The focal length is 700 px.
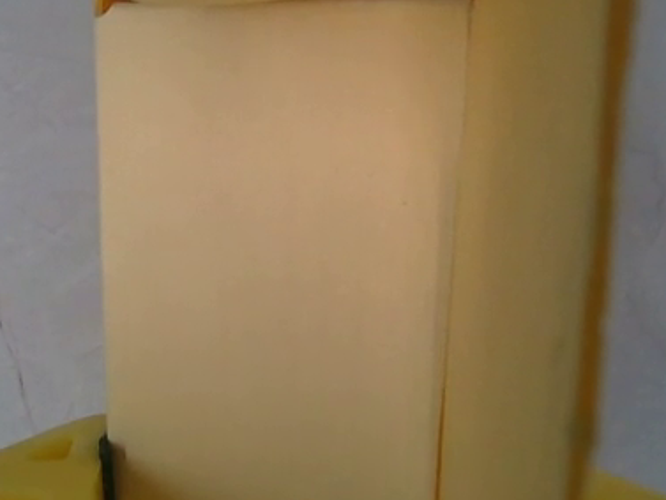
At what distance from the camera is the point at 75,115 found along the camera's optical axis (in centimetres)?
16.0

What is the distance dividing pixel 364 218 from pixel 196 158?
18mm

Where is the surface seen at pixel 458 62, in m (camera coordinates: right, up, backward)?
(0.012, 0.018, -0.067)

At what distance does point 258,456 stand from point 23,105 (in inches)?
4.64

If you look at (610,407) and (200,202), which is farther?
(610,407)

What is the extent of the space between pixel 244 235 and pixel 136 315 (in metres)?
0.015

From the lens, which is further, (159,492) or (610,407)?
(610,407)

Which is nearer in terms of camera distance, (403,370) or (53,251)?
(403,370)

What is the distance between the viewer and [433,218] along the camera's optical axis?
7.1 cm

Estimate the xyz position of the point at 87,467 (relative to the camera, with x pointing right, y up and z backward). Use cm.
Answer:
(-2.7, -2.3, -7.4)

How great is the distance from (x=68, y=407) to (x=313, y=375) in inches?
4.71

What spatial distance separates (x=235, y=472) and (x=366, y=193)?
34 millimetres

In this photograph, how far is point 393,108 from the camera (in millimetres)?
68

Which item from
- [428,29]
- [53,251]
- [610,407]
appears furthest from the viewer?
[610,407]

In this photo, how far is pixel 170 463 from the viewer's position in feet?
0.255

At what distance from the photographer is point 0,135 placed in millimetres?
157

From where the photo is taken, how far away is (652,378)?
211 mm

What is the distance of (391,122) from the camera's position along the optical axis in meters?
0.068

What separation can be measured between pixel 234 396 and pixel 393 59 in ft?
0.128

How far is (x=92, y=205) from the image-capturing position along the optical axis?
6.50 inches

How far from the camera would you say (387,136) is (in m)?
0.069

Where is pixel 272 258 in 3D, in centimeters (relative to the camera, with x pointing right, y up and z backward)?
(-0.6, -0.1, -7.2)

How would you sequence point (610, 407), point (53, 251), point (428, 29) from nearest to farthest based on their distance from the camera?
point (428, 29), point (53, 251), point (610, 407)
